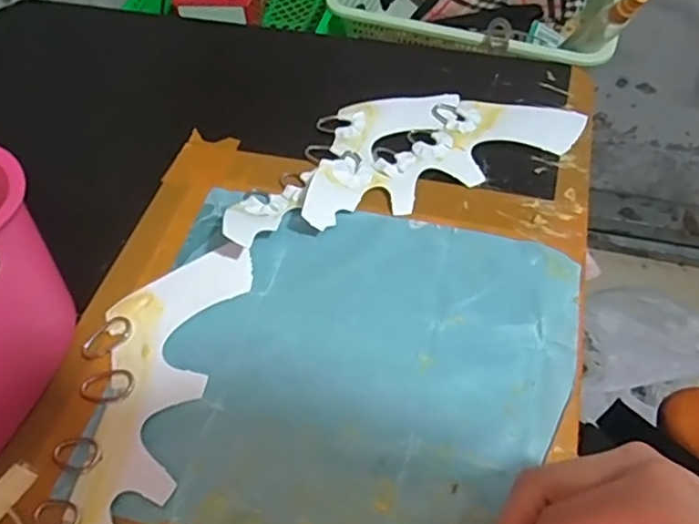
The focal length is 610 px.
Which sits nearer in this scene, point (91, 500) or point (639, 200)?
point (91, 500)

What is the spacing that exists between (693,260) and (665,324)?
240mm

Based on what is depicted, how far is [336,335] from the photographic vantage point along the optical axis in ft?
1.28

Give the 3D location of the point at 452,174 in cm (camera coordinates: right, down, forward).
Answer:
(7.9, -6.7, 45.8)

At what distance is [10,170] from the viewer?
32.5cm

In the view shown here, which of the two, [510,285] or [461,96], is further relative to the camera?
[461,96]

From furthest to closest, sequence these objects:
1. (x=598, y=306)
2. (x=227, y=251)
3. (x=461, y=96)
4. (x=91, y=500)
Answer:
(x=598, y=306), (x=461, y=96), (x=227, y=251), (x=91, y=500)

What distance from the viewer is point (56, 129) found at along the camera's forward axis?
1.798 feet

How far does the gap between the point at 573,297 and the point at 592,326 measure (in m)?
0.77

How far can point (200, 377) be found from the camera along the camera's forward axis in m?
0.38

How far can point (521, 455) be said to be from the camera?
0.34m

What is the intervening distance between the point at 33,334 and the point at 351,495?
0.663ft

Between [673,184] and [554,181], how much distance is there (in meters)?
0.98

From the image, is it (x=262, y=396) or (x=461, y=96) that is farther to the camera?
(x=461, y=96)

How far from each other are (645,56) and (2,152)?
1.05 m

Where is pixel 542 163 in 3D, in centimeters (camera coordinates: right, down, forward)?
(15.1, -7.7, 46.6)

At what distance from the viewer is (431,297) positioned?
1.313ft

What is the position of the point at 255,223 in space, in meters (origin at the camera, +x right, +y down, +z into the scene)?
(-0.064, -0.027, 0.416)

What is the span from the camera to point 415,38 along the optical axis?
792 mm

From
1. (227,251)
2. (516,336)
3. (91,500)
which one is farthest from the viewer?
(227,251)

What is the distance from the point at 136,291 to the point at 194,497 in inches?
5.64

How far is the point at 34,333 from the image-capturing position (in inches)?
14.07

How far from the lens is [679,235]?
4.110 ft
